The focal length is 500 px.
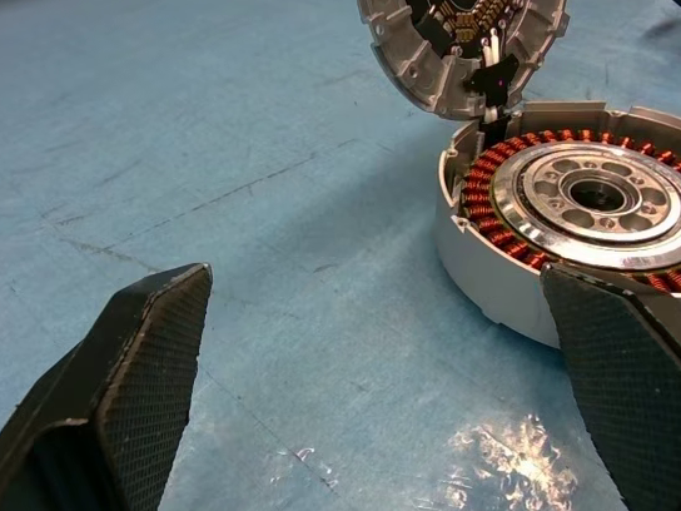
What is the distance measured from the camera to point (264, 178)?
0.201 meters

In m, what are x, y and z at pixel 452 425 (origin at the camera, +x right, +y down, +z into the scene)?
(0.028, 0.043, 0.126)

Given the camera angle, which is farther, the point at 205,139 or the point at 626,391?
the point at 205,139

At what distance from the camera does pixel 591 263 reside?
0.421ft

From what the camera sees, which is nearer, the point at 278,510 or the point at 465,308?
the point at 278,510

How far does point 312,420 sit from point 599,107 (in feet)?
0.470

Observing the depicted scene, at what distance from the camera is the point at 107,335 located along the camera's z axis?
0.235 feet

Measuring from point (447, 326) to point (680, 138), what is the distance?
3.97 inches

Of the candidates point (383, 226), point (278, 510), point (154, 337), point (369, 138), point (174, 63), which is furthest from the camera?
point (174, 63)

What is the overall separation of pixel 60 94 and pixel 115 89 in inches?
1.20

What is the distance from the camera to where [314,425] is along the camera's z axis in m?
0.127

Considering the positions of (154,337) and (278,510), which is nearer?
(154,337)

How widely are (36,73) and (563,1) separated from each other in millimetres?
289

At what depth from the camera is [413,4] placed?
0.482 feet

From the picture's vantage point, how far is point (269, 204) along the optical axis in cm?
19.0

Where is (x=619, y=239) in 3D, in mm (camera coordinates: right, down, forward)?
(75, -4, 133)

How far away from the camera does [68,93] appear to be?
0.868 ft

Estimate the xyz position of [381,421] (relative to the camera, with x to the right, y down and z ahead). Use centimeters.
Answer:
(1.0, 4.3, 12.8)

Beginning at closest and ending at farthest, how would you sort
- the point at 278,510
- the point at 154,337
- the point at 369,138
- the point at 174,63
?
the point at 154,337 < the point at 278,510 < the point at 369,138 < the point at 174,63

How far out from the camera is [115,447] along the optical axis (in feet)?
0.208

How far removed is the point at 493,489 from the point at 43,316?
142 millimetres

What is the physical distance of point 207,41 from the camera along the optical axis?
307mm
